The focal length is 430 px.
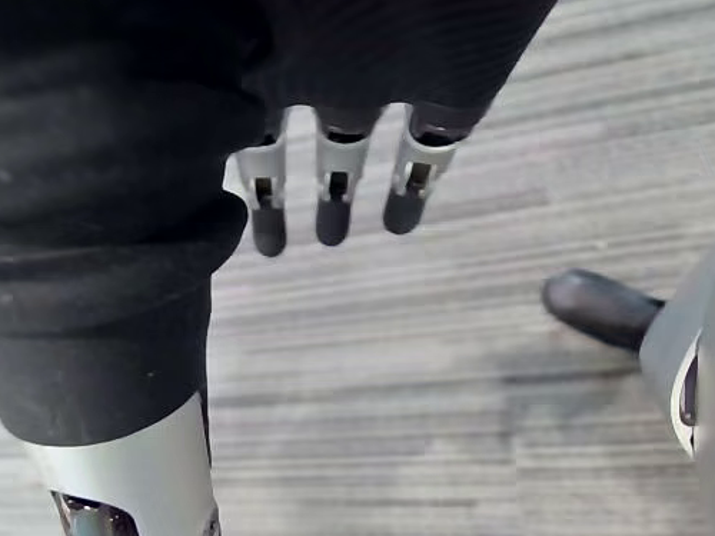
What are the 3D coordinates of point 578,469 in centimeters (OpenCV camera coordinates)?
(24.4, 22.5, 48.7)

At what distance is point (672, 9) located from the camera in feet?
1.952

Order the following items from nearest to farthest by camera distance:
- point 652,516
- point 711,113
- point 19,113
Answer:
point 19,113
point 652,516
point 711,113

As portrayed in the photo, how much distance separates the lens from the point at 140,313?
5.6 centimetres

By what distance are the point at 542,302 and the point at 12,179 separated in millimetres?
555

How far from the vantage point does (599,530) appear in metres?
0.470

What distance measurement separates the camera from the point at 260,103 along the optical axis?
6.3 centimetres

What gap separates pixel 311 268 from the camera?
592 millimetres

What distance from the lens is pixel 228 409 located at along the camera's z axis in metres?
0.567

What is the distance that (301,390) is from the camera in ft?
1.823

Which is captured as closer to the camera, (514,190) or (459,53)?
(459,53)

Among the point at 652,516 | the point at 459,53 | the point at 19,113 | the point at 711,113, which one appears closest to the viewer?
the point at 19,113

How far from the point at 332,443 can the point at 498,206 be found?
1.198 ft

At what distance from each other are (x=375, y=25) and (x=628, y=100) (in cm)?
62.1

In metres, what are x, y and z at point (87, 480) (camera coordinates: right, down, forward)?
(-0.040, 0.032, 0.059)

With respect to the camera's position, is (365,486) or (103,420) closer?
(103,420)

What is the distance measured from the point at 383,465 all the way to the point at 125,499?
506 millimetres

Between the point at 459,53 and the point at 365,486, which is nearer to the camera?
the point at 459,53

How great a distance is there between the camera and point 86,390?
2.20 inches

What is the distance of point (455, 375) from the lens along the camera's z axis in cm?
53.0

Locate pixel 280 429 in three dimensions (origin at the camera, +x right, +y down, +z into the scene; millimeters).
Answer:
(-102, 213, 549)

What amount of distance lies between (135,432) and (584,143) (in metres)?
0.620

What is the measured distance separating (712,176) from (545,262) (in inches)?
7.93
